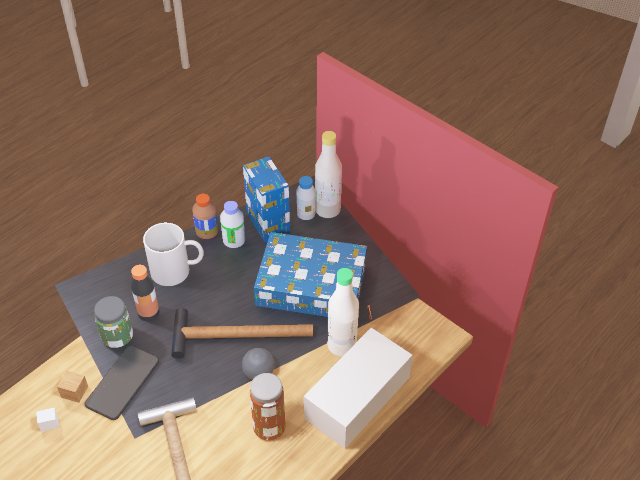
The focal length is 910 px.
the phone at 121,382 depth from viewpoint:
1.81 m
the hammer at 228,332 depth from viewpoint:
1.87 m
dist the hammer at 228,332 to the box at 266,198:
0.30 m
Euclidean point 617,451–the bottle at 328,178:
1.10 m
